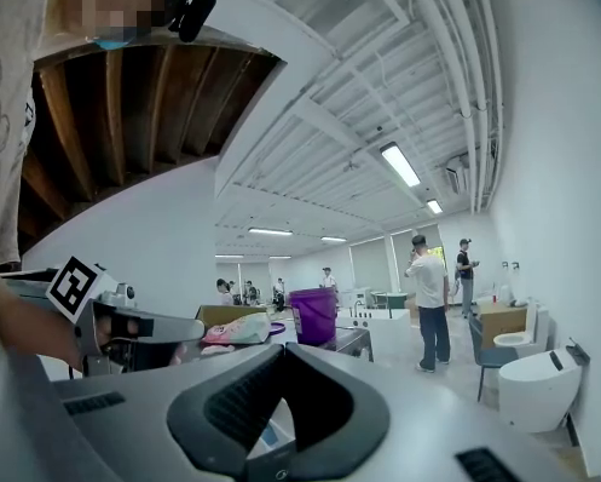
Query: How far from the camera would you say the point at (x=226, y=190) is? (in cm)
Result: 272
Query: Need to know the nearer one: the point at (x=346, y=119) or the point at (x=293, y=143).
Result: point at (x=346, y=119)
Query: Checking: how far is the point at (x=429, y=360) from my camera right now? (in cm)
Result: 170
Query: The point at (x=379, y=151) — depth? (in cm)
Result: 227
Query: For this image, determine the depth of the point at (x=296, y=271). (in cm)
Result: 485
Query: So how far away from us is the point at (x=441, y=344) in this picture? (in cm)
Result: 178
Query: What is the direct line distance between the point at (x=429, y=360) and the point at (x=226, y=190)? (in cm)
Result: 366
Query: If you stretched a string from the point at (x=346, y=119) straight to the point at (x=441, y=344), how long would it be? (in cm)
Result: 286
